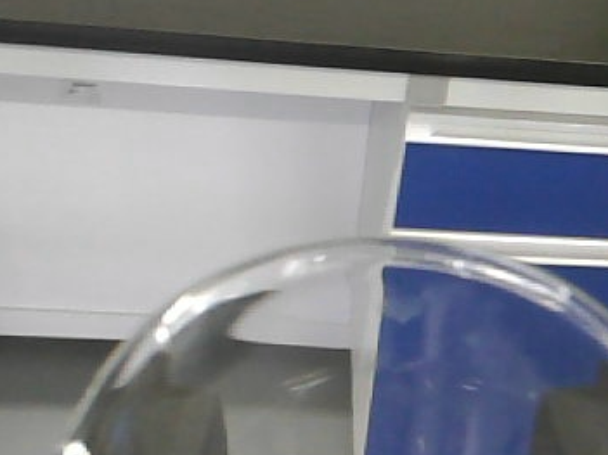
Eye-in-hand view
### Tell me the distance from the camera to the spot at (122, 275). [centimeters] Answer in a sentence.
The distance from the camera to the spot at (122, 275) is 141 centimetres.

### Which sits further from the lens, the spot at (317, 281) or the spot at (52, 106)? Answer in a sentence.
Of the pair the spot at (52, 106) and the spot at (317, 281), the one farther out is the spot at (52, 106).

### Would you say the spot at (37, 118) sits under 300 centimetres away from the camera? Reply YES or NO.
YES

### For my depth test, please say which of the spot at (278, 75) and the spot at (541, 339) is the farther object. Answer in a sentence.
Of the spot at (278, 75) and the spot at (541, 339), the one with the larger depth is the spot at (278, 75).

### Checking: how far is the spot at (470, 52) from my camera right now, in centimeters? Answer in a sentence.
The spot at (470, 52) appears at a camera distance of 77 centimetres.

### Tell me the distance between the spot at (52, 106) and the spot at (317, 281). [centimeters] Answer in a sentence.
The distance of the spot at (52, 106) from the spot at (317, 281) is about 117 centimetres.

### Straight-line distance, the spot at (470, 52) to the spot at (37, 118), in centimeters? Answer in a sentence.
The spot at (37, 118) lies at a distance from the spot at (470, 52) of about 70 centimetres.

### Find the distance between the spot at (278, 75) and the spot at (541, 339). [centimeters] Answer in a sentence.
The distance separating the spot at (278, 75) and the spot at (541, 339) is roughly 69 centimetres.

